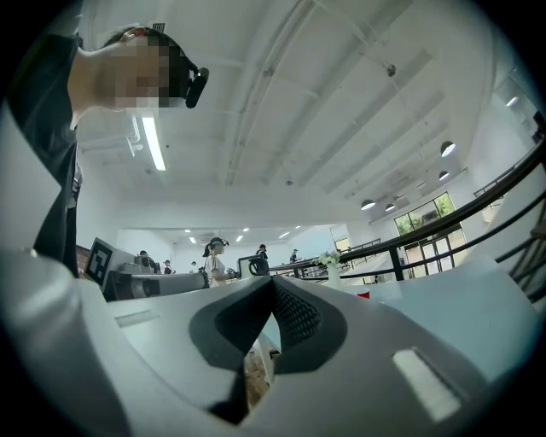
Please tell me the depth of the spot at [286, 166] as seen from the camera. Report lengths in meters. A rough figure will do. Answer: 3.90
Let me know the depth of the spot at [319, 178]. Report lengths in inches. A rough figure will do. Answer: 187
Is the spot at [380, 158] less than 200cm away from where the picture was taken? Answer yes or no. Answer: No.
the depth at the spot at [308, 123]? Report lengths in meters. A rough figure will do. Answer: 2.40
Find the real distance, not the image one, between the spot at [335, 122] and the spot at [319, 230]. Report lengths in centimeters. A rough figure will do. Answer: 464
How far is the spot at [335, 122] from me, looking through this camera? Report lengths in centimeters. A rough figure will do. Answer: 261
